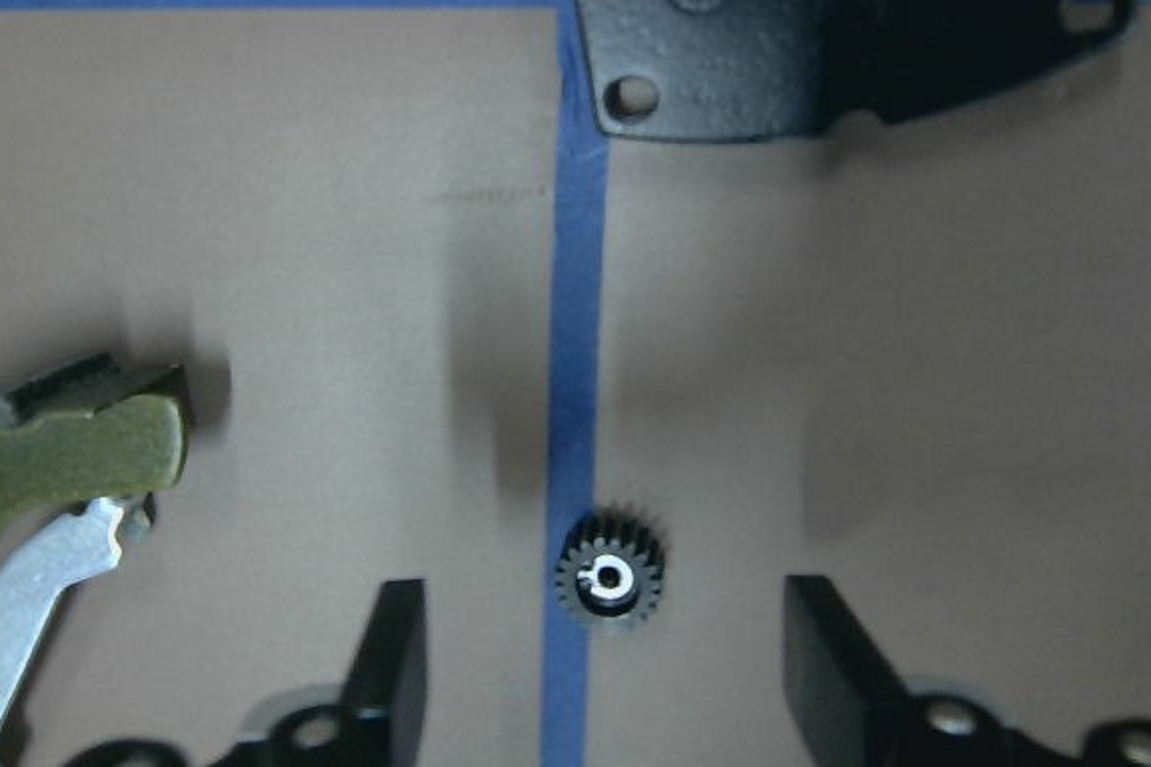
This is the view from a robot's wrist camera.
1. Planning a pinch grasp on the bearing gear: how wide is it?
22 mm
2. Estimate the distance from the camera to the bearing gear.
187 mm
